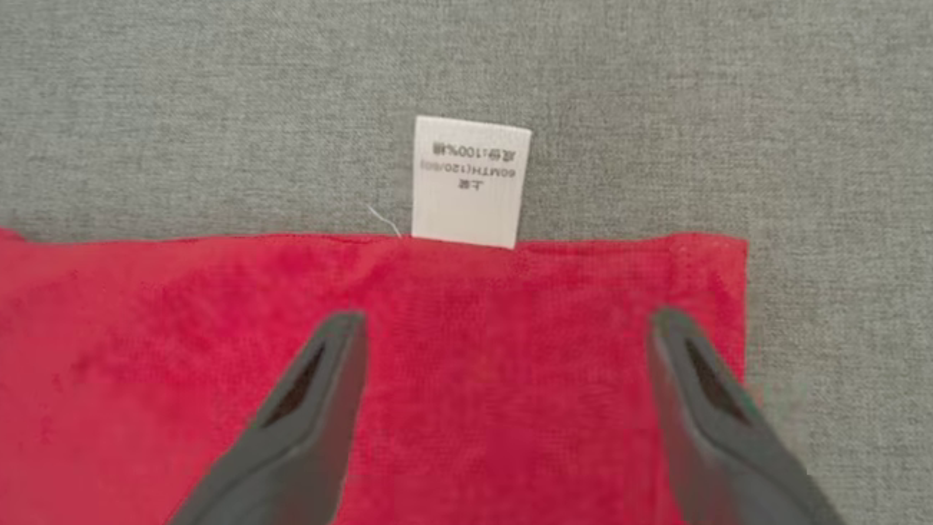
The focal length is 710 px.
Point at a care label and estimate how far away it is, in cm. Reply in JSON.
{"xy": [469, 181], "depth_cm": 16.0}
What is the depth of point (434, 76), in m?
0.190
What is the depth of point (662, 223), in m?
0.175
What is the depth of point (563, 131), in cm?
18.3
